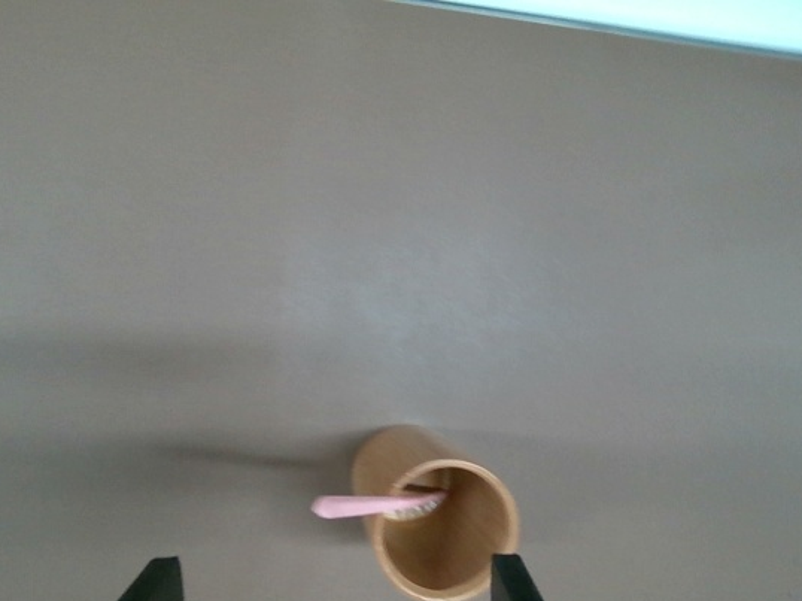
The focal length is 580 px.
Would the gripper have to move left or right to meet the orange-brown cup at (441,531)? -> Pretty sure it's right.
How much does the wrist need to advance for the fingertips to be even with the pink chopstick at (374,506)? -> It's 4.6 inches.
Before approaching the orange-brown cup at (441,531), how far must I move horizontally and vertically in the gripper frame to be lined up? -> Shift 2.3 inches right and 3.2 inches down.
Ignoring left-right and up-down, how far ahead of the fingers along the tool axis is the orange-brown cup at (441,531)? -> Around 8.5 inches to go.
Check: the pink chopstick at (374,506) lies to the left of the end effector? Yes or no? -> No
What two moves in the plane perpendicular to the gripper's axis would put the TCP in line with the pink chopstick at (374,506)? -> It's 0.5 inches right and 1.0 inches down.
